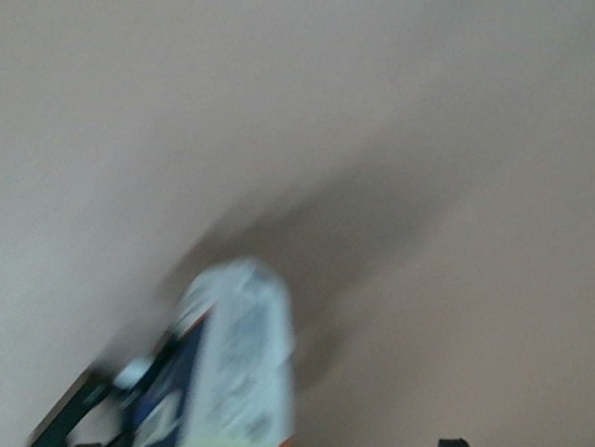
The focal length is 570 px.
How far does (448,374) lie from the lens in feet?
1.462

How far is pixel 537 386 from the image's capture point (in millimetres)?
450

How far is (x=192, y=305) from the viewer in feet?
1.175

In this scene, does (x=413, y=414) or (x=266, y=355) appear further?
(x=413, y=414)

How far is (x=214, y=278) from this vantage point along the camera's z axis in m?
0.379

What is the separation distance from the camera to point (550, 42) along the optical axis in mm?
366

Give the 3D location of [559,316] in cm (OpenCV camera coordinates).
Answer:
(20.4, 7.2, 42.9)

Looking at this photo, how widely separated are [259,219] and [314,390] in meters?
0.151

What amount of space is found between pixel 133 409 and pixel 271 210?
0.544ft

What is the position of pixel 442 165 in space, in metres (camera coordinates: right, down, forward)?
(0.101, -0.040, 0.391)

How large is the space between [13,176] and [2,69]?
0.071 m

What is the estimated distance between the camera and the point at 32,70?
1.216 ft

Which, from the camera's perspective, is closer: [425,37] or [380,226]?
[425,37]

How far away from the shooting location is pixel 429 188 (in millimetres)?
396

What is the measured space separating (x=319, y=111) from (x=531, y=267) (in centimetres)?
19.6

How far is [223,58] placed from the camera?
36.9 cm

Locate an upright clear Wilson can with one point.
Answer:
(232, 344)

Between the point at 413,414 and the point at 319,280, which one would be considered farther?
the point at 413,414
